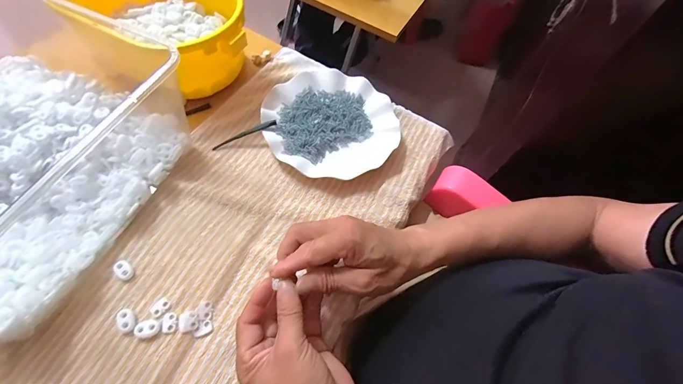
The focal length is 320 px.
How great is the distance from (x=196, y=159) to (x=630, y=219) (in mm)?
482

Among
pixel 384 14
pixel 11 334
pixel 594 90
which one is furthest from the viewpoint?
pixel 594 90

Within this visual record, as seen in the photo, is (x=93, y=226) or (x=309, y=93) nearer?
(x=93, y=226)

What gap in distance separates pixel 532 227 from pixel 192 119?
1.468 feet

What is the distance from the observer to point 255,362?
0.264 meters

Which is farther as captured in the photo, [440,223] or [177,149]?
[177,149]

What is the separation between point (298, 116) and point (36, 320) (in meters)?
0.343

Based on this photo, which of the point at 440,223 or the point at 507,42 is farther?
the point at 507,42

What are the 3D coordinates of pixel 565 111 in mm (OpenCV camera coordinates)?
(1008, -364, 1423)

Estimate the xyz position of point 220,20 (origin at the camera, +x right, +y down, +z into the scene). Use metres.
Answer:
(-0.174, -0.246, 0.455)

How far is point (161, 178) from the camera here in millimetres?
370

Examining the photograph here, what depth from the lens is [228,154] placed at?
1.368 feet

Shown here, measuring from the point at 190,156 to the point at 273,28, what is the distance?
1.079 metres

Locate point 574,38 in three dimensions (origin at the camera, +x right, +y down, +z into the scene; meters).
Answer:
(0.909, -0.597, 1.233)

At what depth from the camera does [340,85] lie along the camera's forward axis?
478mm

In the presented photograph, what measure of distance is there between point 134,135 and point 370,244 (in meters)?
0.305

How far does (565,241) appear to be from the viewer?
0.343 meters

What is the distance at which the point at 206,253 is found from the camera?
35.3cm

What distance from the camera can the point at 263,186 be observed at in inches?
15.71

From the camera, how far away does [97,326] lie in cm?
31.3

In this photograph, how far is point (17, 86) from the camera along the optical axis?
1.197ft

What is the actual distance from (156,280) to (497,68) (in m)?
1.530

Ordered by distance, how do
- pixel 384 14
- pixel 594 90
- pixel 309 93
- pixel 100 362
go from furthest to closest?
1. pixel 594 90
2. pixel 384 14
3. pixel 309 93
4. pixel 100 362
